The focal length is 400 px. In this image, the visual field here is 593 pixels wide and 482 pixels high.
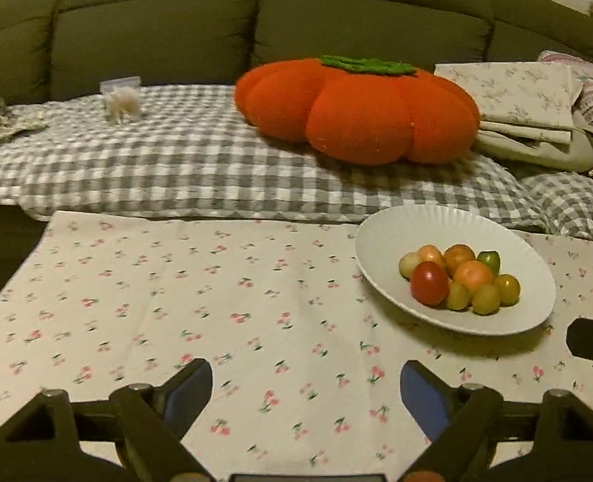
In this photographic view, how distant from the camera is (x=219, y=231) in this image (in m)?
0.459

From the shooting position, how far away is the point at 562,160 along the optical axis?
1.899 feet

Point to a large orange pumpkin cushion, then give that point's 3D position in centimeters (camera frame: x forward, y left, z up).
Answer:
(360, 113), at (44.6, -7.4, 15.1)

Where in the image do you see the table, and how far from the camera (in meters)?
(142, 320), 0.332 meters

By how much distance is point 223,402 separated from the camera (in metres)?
0.270

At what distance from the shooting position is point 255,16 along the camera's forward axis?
2.913 feet

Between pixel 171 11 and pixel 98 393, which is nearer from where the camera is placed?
pixel 98 393

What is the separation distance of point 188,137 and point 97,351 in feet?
1.065

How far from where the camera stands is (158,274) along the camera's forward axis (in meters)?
0.388

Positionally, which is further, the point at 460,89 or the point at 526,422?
the point at 460,89

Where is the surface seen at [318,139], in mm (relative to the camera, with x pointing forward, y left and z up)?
(461, -25, 121)

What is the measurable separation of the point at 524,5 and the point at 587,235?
0.769 m

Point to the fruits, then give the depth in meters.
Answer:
(464, 280), 0.355 meters

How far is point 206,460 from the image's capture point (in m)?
0.228

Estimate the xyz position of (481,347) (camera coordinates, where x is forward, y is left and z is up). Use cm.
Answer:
(31.9, -16.6, -9.3)

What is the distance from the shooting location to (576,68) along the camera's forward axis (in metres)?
0.623

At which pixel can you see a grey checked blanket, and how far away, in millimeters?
(184, 171), 477 millimeters

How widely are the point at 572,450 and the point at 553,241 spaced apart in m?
0.492

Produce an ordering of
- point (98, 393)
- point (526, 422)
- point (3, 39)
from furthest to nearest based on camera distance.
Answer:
point (3, 39)
point (98, 393)
point (526, 422)

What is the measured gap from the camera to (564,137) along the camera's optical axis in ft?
1.836

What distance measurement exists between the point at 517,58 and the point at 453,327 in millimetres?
909

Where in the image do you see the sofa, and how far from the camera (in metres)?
[163, 22], 0.849 metres
